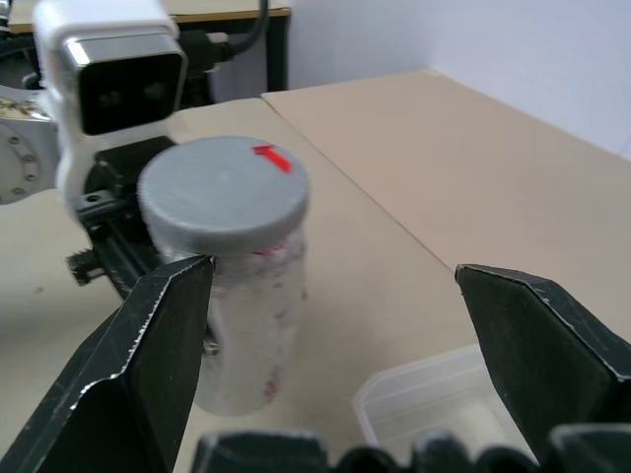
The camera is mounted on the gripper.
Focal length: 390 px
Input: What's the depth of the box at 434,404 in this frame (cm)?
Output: That's 26.1 centimetres.
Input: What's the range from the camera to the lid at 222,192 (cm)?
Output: It's 11.1 centimetres away.
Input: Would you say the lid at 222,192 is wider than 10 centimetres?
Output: No
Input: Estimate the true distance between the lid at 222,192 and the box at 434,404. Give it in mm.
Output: Roughly 224 millimetres in a straight line.
